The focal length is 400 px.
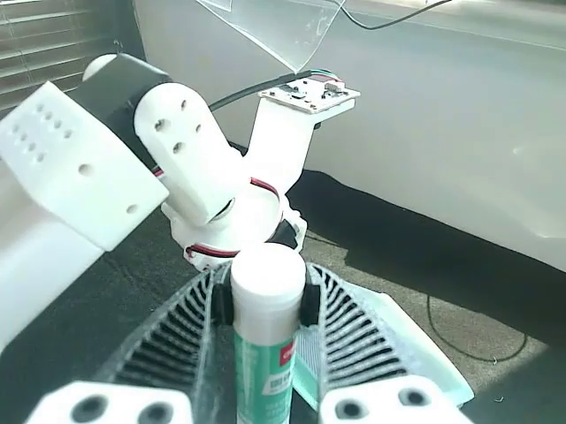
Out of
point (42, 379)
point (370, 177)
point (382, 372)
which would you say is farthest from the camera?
point (370, 177)

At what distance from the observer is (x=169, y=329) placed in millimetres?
96

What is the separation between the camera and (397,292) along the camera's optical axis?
0.463 m

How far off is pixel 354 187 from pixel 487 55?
24.9cm

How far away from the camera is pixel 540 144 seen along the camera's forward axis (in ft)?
1.354

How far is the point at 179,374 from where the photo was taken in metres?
0.086

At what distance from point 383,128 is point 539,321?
275 mm

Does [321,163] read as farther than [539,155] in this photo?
Yes

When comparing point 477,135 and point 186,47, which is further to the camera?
point 186,47

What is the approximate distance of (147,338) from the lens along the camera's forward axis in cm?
9.2

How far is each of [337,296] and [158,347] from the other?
0.047 meters

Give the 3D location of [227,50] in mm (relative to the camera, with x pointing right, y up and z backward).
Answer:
(-73, 225, -583)

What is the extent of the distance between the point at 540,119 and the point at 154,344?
17.33 inches

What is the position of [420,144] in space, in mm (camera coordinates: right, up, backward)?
(174, 75, -491)

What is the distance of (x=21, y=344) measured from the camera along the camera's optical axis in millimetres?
423

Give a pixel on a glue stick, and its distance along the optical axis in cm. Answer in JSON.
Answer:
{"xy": [264, 288], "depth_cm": 11.1}

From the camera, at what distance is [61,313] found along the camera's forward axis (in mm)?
457

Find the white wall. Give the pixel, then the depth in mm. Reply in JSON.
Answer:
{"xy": [461, 116], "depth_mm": 445}

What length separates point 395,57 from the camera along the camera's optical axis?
45.4cm
